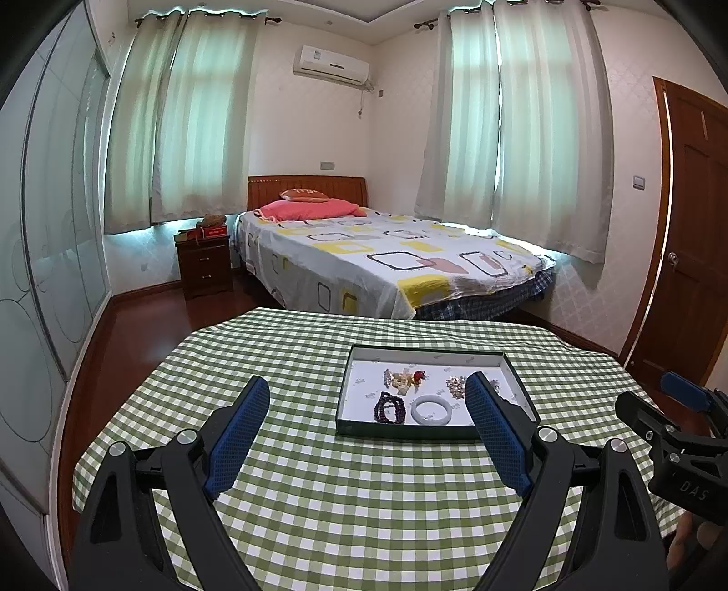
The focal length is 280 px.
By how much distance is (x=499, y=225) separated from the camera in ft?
6.094

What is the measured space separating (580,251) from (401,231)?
1219mm

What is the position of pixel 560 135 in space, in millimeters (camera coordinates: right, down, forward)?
(1265, -1112, 1249)

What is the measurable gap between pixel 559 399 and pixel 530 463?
1.772 ft

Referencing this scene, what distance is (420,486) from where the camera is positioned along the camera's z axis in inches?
12.14

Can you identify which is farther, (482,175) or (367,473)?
(482,175)

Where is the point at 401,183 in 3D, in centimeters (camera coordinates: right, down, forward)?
(33.6, -121.9, 261.7)

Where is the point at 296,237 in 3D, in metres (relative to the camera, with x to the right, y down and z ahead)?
(-0.391, -0.367, 1.458)

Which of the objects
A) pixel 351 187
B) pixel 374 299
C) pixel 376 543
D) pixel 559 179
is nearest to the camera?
pixel 376 543

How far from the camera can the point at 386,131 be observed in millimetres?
2588

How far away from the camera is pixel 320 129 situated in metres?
2.516

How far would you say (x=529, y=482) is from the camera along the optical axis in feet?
0.190

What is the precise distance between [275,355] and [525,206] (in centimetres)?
184.3

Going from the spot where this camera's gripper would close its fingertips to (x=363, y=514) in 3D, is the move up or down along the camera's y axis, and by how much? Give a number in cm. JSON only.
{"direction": "down", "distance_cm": 22.0}

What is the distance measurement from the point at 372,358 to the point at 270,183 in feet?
7.818

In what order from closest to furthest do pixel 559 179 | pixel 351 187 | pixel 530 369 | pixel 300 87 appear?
1. pixel 530 369
2. pixel 559 179
3. pixel 300 87
4. pixel 351 187

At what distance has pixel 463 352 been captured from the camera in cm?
56.0

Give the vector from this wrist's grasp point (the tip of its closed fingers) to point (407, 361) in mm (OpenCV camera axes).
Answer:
(83, 83, 437)

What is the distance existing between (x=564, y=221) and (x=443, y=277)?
125.0 cm

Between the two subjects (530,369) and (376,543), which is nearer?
(376,543)

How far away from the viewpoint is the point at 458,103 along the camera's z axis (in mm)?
1754

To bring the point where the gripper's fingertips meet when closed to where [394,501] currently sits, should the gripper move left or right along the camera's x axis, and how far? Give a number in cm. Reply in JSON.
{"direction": "right", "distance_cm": 3.4}

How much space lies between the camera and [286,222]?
6.476 feet

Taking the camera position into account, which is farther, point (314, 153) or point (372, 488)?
point (314, 153)

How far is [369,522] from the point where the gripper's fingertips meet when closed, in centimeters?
25.8

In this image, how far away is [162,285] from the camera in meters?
2.044

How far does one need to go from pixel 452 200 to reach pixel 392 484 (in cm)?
216.8
